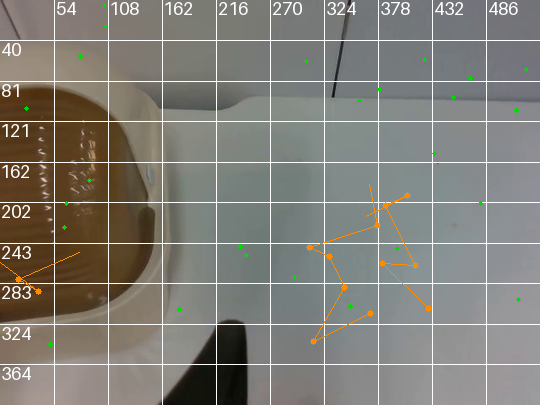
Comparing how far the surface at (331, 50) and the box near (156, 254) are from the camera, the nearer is the box near (156, 254).
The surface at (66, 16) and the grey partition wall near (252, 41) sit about 222 mm from each other.
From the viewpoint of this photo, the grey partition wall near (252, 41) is 644 mm away.
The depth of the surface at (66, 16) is 616 mm.
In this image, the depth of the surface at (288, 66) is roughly 677 mm.
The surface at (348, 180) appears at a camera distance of 639 mm.
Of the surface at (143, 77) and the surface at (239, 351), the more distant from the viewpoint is the surface at (143, 77).
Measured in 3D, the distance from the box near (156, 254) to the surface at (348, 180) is 291 mm.
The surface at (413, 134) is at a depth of 685 mm.
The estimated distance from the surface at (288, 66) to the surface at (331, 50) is 60 mm.
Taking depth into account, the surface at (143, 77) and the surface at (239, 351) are 658 mm apart.
